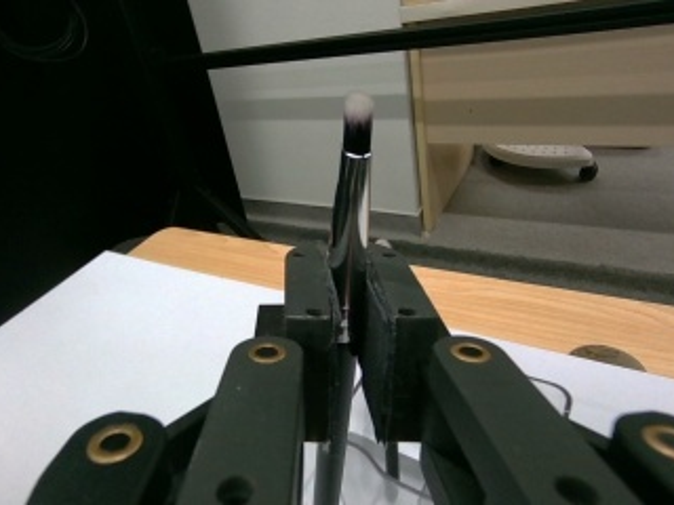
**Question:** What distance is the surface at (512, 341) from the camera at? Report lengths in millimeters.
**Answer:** 375 millimeters

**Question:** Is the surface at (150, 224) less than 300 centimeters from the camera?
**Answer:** yes

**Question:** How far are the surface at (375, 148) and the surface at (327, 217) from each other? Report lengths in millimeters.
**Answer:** 357 millimeters

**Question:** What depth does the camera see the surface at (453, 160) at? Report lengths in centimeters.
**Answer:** 173.7 centimeters

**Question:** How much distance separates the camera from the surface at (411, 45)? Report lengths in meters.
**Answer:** 0.987 meters

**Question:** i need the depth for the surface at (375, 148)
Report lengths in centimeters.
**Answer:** 149.4 centimeters

